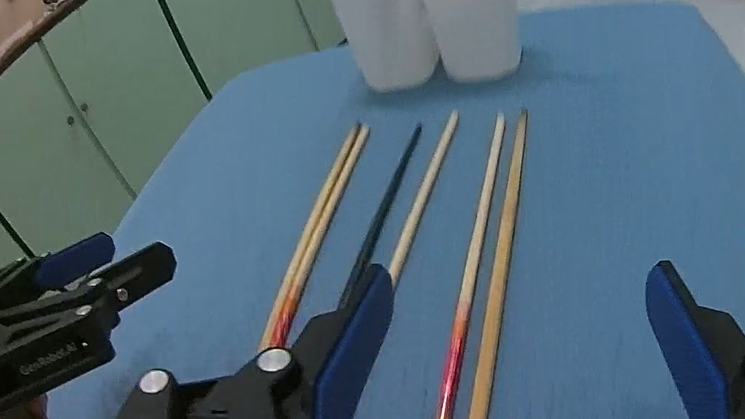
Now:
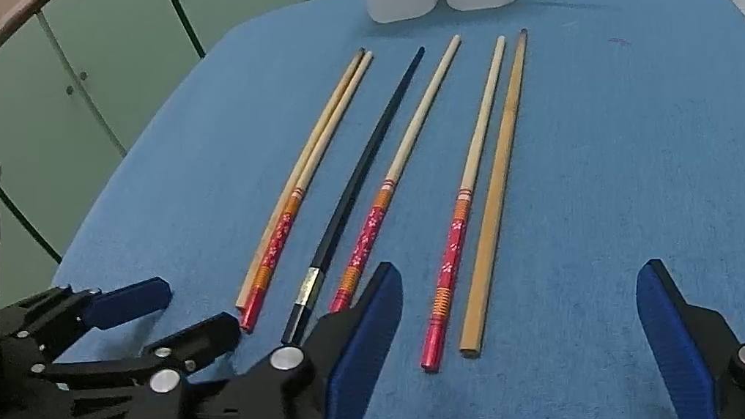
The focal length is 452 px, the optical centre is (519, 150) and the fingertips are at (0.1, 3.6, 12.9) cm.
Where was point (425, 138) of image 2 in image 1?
[424, 235]
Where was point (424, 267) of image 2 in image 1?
[424, 382]
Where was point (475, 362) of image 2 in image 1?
out of view
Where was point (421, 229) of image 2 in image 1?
[420, 340]
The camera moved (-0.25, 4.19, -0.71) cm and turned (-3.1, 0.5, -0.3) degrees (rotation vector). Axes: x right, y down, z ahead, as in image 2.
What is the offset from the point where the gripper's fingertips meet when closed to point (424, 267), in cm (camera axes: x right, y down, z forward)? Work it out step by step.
Match in image 1: (424, 382)
Lens distortion: too large to triangulate
Depth ≈ 19.2 cm
Right of the camera ≈ -4.2 cm
Down from the camera ≈ 5.1 cm
Offset = (right, down, depth) - fingertips = (-4.2, 5.1, 19.2) - (0.1, 3.6, 12.9) = (-4.3, 1.5, 6.3) cm
If I closed now, would that point be between the fingertips? no
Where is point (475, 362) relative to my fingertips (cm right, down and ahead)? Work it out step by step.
Match in image 1: out of view, so can't triangulate
Depth ≈ 15.5 cm
Right of the camera ≈ -1.7 cm
Down from the camera ≈ 7.9 cm
Offset = (right, down, depth) - fingertips = (-1.7, 7.9, 15.5) - (0.1, 3.6, 12.9) = (-1.8, 4.3, 2.6) cm
If I closed now, would that point be between the fingertips? no
